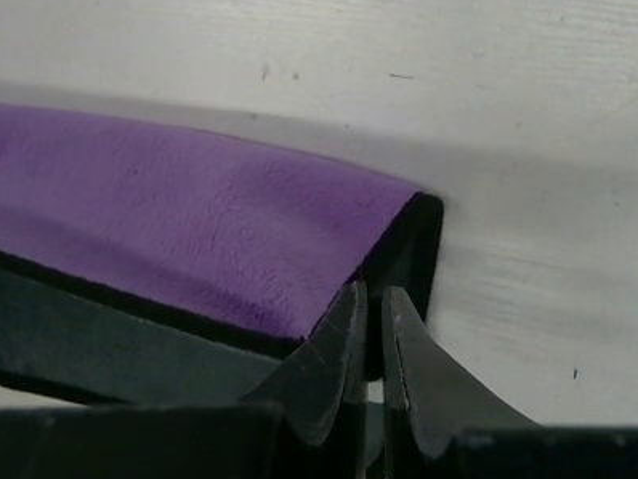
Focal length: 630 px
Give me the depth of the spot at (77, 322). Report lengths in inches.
14.0 in or so.
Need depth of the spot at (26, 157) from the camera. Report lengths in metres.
Around 0.305 m.
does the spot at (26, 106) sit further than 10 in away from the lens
Yes.
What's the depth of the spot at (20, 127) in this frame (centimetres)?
I'd say 31.7 cm.
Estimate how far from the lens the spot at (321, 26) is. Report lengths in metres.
The camera is 0.267 m from the spot at (321, 26).
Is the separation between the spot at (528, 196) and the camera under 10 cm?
No.
